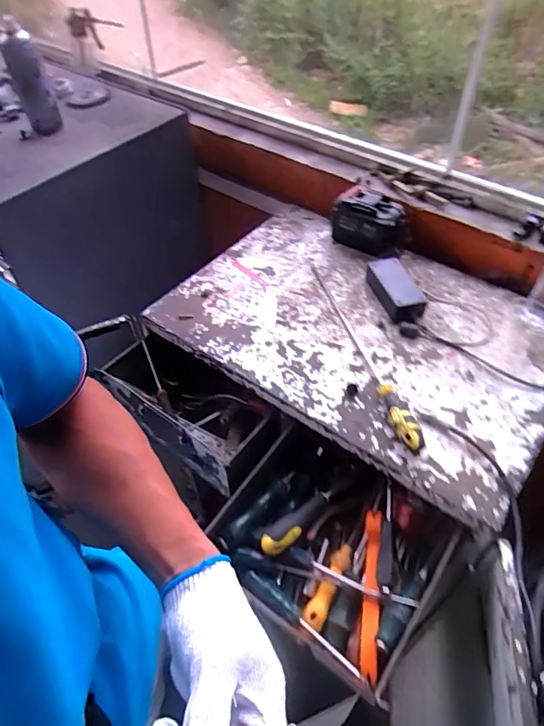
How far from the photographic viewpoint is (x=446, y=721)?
3.006ft

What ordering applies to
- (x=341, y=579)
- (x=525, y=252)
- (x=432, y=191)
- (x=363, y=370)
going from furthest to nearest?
1. (x=432, y=191)
2. (x=525, y=252)
3. (x=363, y=370)
4. (x=341, y=579)

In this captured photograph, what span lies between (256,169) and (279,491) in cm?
65.3

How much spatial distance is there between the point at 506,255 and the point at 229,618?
70.8 centimetres

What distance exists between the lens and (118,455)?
41.9 centimetres

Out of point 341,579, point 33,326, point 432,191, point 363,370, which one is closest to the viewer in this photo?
point 33,326

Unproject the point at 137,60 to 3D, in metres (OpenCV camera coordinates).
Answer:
(-0.294, -0.663, 1.064)

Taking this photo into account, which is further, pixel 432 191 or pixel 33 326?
pixel 432 191

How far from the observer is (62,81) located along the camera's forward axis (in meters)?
1.010

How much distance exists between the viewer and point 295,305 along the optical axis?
78.4cm

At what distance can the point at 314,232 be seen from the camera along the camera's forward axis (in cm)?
91.0

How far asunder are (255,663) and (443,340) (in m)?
0.537

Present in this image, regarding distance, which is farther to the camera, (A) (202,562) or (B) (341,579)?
(B) (341,579)

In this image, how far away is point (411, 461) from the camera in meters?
0.602

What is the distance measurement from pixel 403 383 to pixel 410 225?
12.02 inches

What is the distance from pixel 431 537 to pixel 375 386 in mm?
215

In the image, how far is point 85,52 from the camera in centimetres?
109.7

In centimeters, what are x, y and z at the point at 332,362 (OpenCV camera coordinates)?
(8.9, -0.1, 70.6)

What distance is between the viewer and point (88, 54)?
1097 millimetres

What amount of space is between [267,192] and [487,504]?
0.726 metres

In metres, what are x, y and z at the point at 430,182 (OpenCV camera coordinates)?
(0.282, -0.321, 0.863)

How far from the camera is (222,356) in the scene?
71.7 centimetres

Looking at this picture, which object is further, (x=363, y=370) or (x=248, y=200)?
(x=248, y=200)
